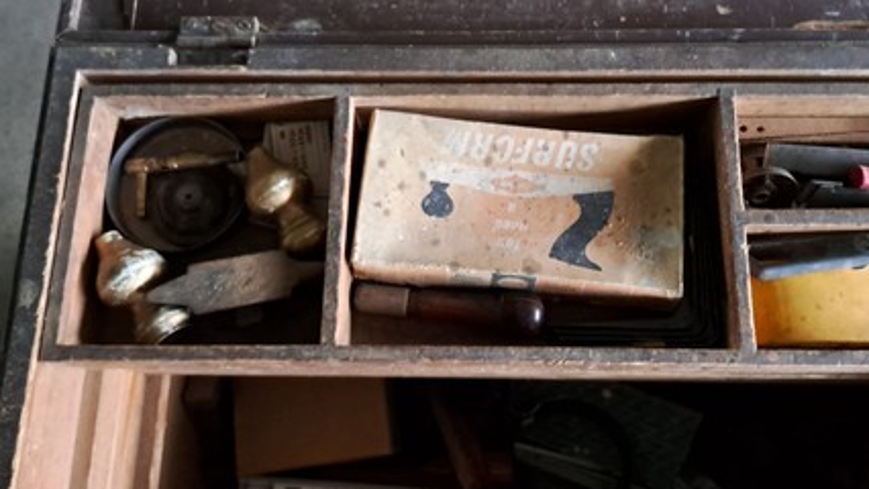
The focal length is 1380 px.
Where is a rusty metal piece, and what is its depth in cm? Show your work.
Pixel: (235, 282)
Opposite edges: (149, 298), (321, 267)
Size in pixels = sqrt((321 - 149)^2 + (298 - 267)^2) = 175 px
Physical size: about 7.9 cm
Depth = focal length * physical size / size in pixels = 1380 * 7.9 / 175 = 62.3 cm
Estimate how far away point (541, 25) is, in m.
0.653
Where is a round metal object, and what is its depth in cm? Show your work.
Pixel: (174, 190)
Opposite edges: (125, 235), (229, 133)
Size in pixels = sqrt((229 - 125)^2 + (235 - 133)^2) = 146 px
Physical size: about 6.9 cm
Depth = focal length * physical size / size in pixels = 1380 * 6.9 / 146 = 65.2 cm
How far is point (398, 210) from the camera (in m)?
0.627
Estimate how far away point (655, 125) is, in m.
0.662
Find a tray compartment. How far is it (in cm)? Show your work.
Pixel: (596, 310)
Opposite edges: (347, 229), (719, 208)
Size in pixels = sqrt((719 - 347)^2 + (229 - 208)^2) = 373 px
Physical size: about 17.3 cm
Depth = focal length * physical size / size in pixels = 1380 * 17.3 / 373 = 64.0 cm
